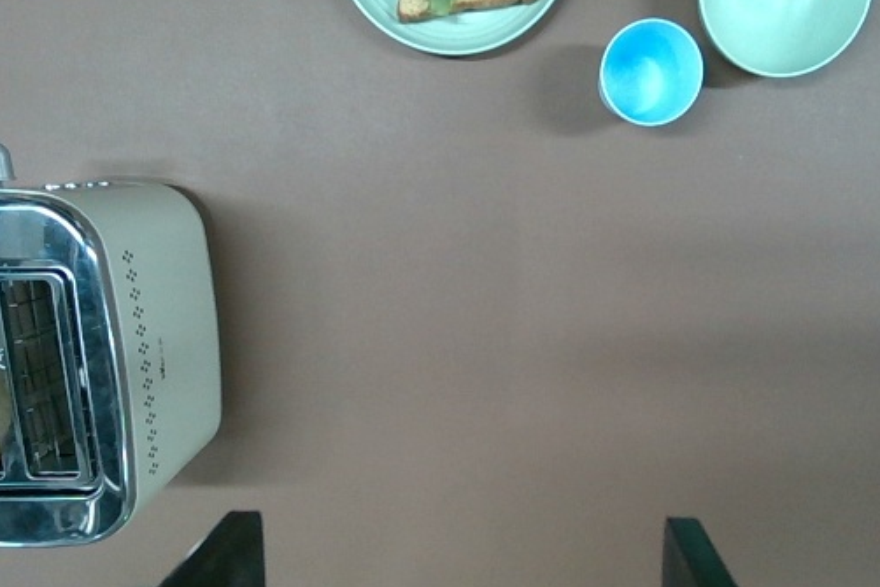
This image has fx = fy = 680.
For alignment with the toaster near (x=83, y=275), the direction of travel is left.
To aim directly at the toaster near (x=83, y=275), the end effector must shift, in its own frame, up.
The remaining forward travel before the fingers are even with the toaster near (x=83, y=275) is 0.29 m.
